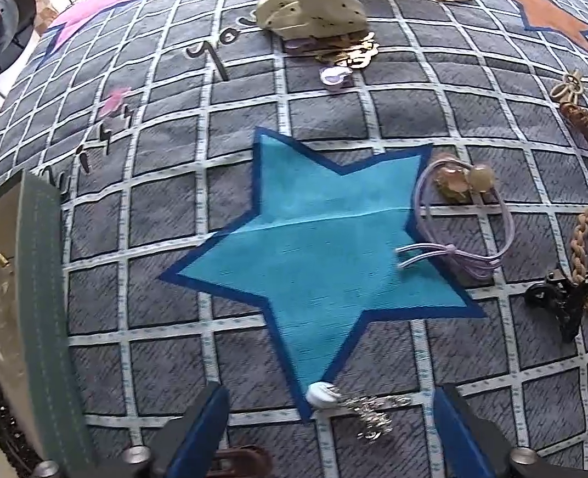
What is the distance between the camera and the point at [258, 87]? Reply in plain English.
18.3 centimeters, roughly.

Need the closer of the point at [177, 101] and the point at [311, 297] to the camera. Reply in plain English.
Pretty sure it's the point at [311, 297].

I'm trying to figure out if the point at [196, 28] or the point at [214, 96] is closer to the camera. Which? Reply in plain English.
It's the point at [214, 96].

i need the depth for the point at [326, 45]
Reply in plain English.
About 19.1 centimeters.

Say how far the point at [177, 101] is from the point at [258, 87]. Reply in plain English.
4.9 centimeters

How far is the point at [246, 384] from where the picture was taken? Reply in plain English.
Maybe 12.7 centimeters.

